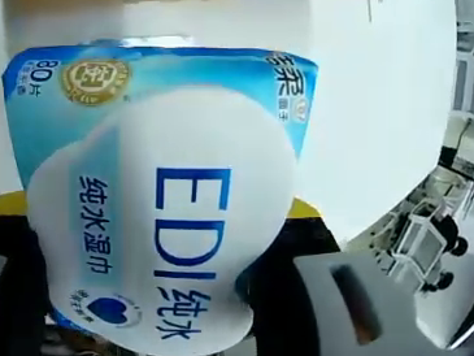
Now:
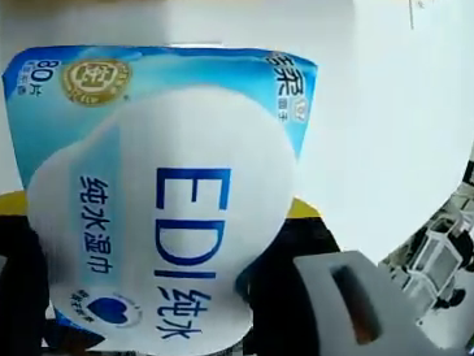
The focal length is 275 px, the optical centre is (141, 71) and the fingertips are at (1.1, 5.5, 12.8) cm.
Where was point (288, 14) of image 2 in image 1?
[248, 12]
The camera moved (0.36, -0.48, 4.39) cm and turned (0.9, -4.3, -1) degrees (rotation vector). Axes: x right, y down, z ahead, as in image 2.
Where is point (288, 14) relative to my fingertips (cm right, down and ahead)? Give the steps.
In image 1: (248, 12)
Lens distortion: too large to triangulate
Depth by eye ≈ 20.9 cm
Right of the camera ≈ 12.7 cm
Down from the camera ≈ -4.9 cm
From the fingertips = (right, down, depth) - fingertips = (12.7, -4.9, 20.9) - (1.1, 5.5, 12.8) = (11.6, -10.4, 8.1) cm
Between the fingers? no
